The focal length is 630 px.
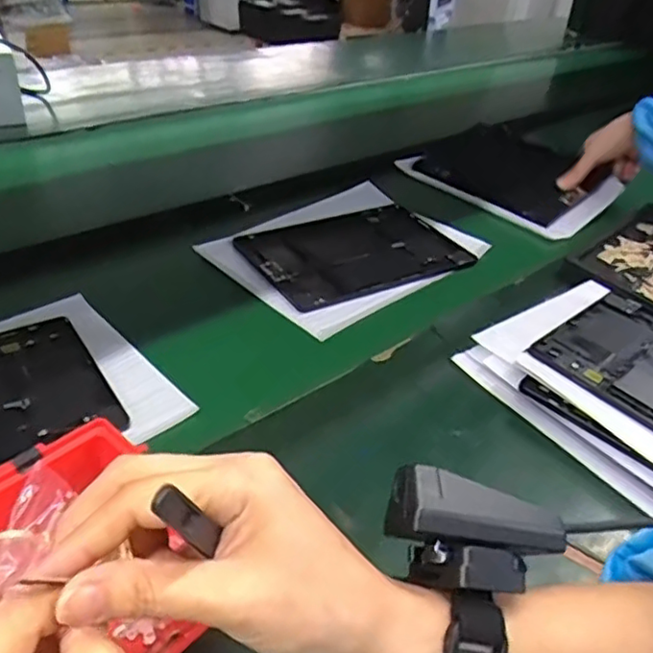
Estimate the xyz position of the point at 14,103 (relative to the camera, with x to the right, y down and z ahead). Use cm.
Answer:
(-44.4, -31.8, 90.0)

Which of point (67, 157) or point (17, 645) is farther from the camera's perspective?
point (67, 157)

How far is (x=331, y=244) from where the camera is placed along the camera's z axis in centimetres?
71.8

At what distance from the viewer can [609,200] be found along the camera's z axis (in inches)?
36.66

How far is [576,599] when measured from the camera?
0.283m

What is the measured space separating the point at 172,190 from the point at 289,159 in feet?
1.422

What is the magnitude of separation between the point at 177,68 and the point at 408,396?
3.402 feet

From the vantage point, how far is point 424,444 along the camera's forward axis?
0.495 meters

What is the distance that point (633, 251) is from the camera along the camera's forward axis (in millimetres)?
726

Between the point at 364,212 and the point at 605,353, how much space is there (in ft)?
1.223

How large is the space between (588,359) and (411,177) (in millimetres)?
469

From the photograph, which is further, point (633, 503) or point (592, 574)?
point (633, 503)

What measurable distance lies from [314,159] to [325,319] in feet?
3.028

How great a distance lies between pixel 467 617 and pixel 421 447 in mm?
251

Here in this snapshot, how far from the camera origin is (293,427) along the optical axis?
50.3 centimetres

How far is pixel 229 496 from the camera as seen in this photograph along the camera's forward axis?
0.222 meters

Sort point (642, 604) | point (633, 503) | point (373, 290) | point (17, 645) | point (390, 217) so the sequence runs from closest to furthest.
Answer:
point (17, 645) < point (642, 604) < point (633, 503) < point (373, 290) < point (390, 217)

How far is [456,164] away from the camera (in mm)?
977

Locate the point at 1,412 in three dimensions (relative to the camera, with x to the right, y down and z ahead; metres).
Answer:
(-0.241, 0.064, 0.468)

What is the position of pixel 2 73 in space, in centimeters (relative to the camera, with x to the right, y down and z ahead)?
(-44.6, -34.8, 86.8)

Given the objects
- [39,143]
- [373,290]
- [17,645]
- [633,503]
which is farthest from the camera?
[39,143]

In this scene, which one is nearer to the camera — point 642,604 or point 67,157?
point 642,604

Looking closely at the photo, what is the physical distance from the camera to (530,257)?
80.7 cm
